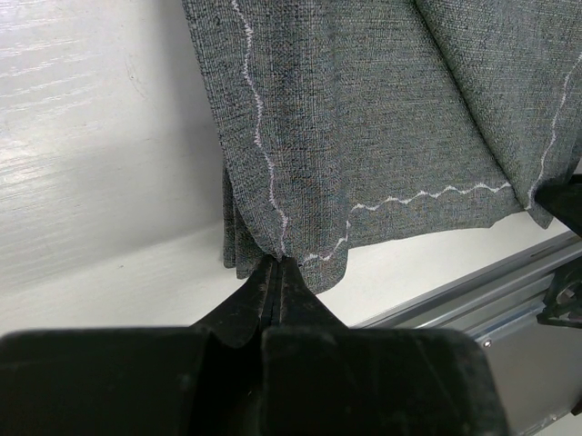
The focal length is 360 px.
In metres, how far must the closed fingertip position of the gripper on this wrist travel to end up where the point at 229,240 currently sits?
0.027

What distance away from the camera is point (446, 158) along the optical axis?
0.638 ft

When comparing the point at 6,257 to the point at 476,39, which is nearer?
the point at 6,257

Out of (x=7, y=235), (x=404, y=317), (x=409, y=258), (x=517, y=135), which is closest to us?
(x=7, y=235)

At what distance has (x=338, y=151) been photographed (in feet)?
0.472

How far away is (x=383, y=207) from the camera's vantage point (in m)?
0.194

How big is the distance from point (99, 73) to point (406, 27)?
0.121 m

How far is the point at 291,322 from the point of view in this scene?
0.261ft

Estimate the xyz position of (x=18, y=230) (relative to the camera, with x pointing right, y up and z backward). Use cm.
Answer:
(-10.2, -0.3, -13.1)

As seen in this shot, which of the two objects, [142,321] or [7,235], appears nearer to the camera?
[7,235]

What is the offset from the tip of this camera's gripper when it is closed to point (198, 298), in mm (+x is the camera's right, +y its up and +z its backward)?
(-43, -23, -34)

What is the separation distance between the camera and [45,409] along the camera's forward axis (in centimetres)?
3.0

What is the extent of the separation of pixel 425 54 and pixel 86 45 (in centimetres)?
13.5

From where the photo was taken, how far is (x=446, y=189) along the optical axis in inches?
8.05

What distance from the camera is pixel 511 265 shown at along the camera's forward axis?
0.306m

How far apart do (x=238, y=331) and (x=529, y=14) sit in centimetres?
19.7

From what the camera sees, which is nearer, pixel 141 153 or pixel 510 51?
pixel 141 153

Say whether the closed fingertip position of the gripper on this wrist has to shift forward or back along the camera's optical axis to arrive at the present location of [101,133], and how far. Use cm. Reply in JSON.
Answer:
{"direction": "back", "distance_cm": 2.4}

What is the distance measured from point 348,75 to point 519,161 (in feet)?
0.420

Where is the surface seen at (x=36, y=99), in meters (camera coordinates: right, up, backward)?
(-0.082, 0.040, -0.113)

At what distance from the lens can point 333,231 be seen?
0.155m

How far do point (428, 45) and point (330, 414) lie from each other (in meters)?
0.169

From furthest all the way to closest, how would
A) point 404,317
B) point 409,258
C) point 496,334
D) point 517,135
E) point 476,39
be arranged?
point 496,334, point 404,317, point 409,258, point 517,135, point 476,39

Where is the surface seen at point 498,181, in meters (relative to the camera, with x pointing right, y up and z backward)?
(0.127, 0.026, -0.219)

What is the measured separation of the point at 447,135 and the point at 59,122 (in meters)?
0.175

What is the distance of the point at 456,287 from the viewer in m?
0.287

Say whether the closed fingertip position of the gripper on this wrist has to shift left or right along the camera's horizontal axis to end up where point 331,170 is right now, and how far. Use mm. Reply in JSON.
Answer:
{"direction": "right", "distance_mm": 21}
